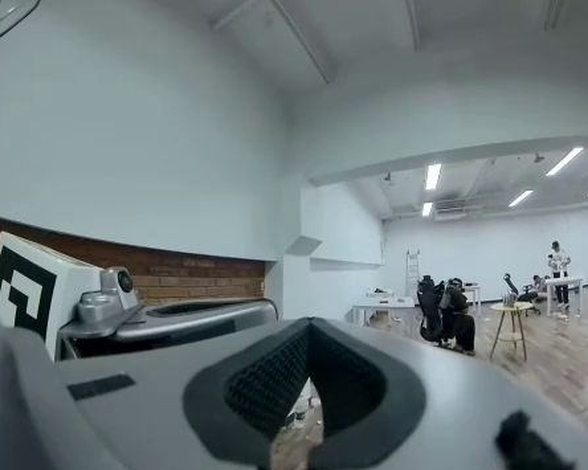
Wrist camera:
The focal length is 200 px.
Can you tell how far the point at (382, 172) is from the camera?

154 centimetres

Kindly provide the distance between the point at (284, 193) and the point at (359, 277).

317 centimetres

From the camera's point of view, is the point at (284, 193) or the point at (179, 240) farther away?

the point at (284, 193)

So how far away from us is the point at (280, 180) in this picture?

174 centimetres

